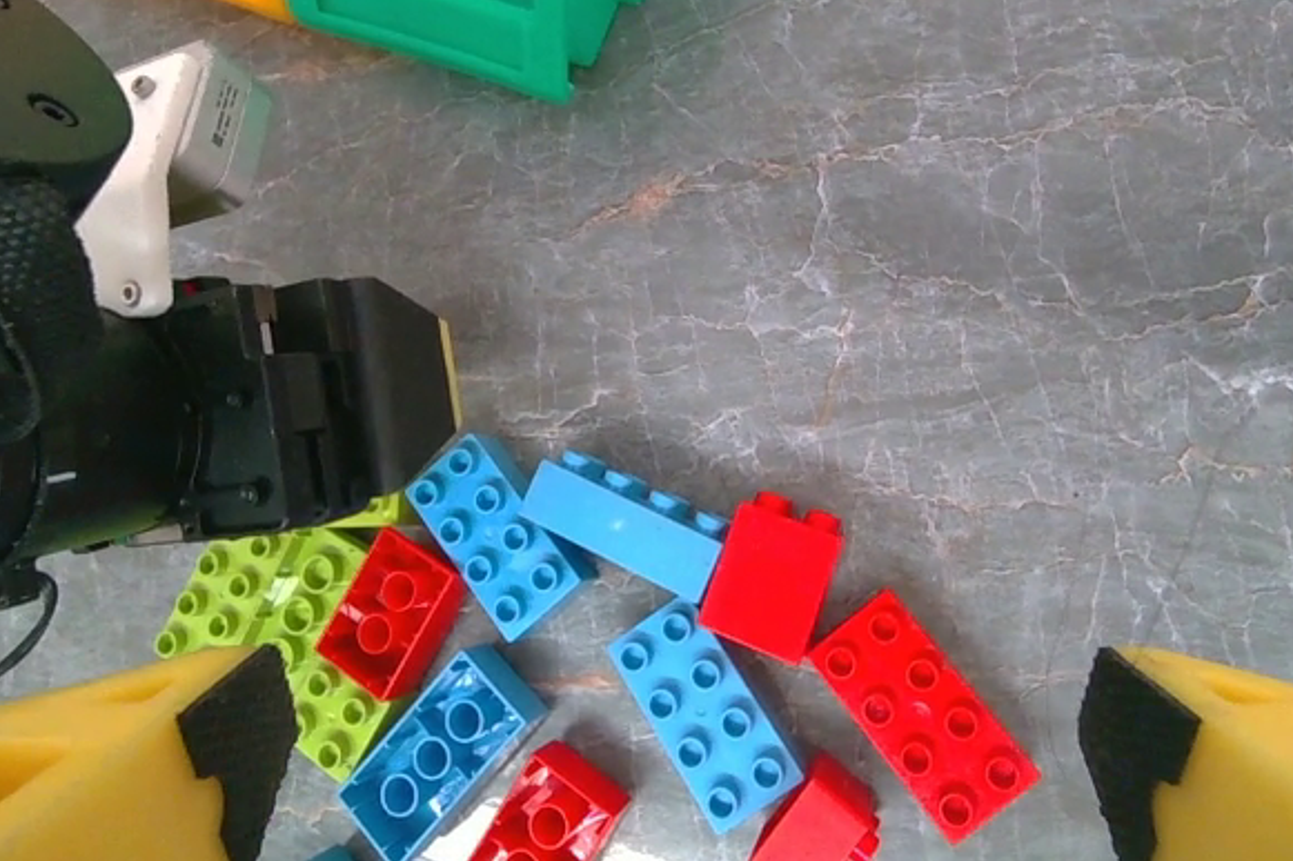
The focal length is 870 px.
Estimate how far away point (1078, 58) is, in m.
0.288
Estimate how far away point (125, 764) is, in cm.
6.8
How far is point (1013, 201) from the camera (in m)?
0.284
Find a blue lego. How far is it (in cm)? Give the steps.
Location: (733, 757)
Edge pixels: (647, 617), (764, 806)
Apparent size = sqrt((764 - 647)^2 + (806 - 617)^2) = 222 px
True size: about 6.3 cm
Depth = focal length * true size / apparent size = 870 * 6.3 / 222 = 24.7 cm
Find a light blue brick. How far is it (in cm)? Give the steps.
Location: (630, 523)
Edge pixels: (535, 478), (716, 564)
Apparent size = sqrt((716 - 535)^2 + (564 - 478)^2) = 200 px
True size: about 6.3 cm
Depth = focal length * true size / apparent size = 870 * 6.3 / 200 = 27.4 cm
